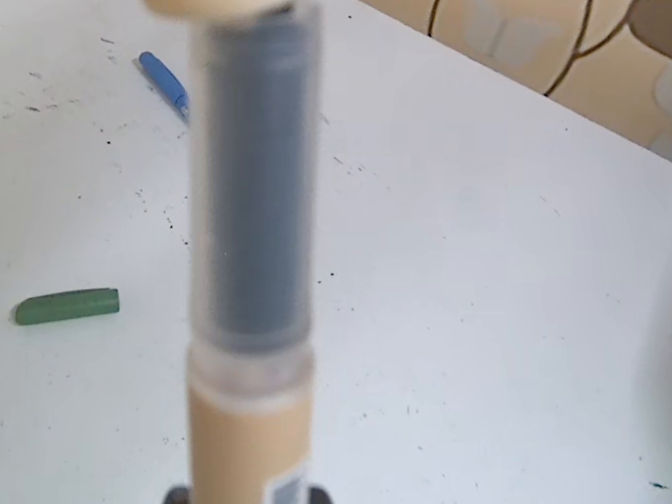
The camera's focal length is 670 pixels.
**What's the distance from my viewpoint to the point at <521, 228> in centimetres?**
Approximately 51.7 cm.

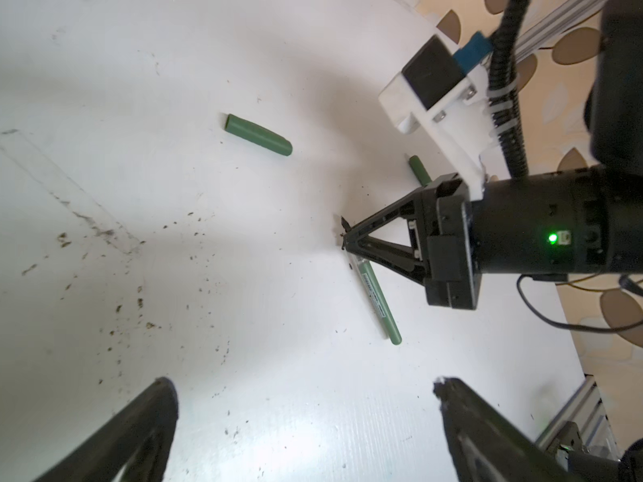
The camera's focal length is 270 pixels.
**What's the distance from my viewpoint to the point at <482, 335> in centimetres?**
Approximately 36.9 cm.

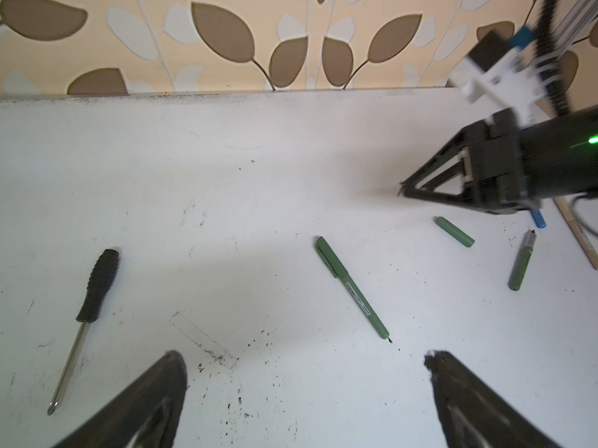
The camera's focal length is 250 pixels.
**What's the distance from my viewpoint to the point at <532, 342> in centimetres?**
Approximately 29.7 cm.

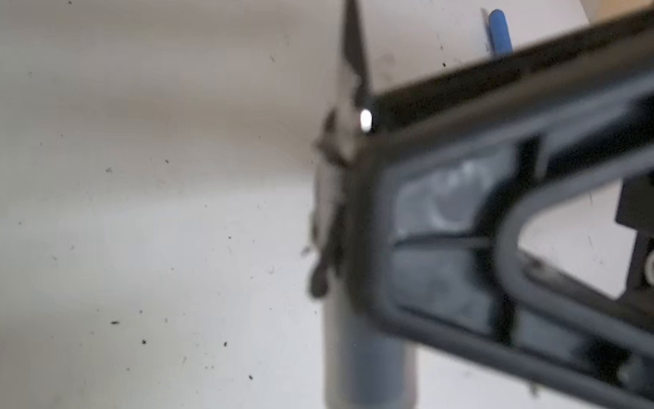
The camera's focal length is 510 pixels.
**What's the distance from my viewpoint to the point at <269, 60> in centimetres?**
Approximately 24.9 cm.

